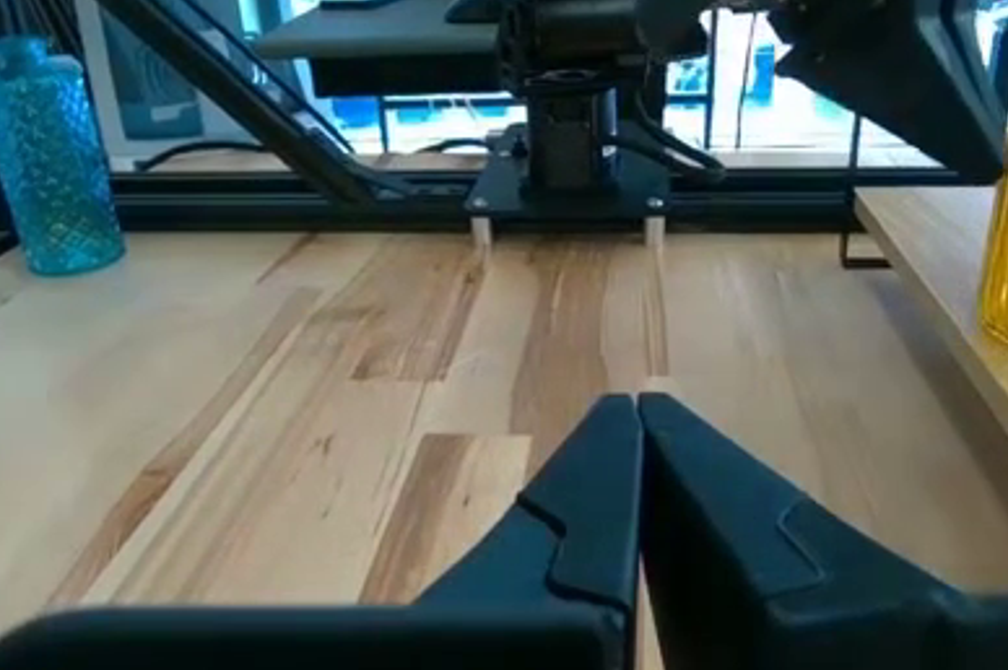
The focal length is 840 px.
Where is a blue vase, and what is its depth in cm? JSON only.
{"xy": [29, 97], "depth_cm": 46.9}
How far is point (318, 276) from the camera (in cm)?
48.8
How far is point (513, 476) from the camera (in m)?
0.314
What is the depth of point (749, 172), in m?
0.570
